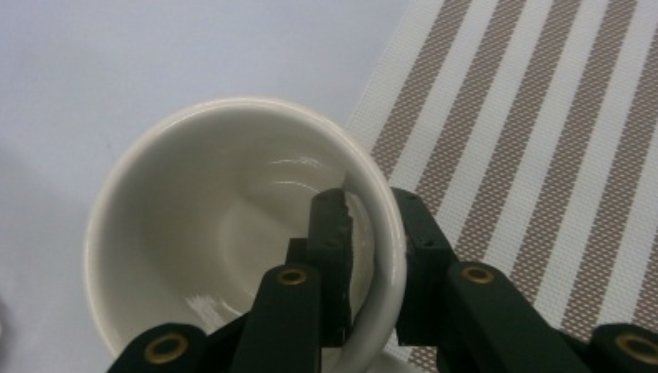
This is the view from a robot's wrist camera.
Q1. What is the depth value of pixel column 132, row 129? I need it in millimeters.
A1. 157

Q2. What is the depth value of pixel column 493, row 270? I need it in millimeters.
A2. 71

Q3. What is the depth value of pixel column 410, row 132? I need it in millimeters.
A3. 153

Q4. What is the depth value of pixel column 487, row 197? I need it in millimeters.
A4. 144

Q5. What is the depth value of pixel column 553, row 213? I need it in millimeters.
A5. 142

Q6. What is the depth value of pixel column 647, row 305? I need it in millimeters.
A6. 132

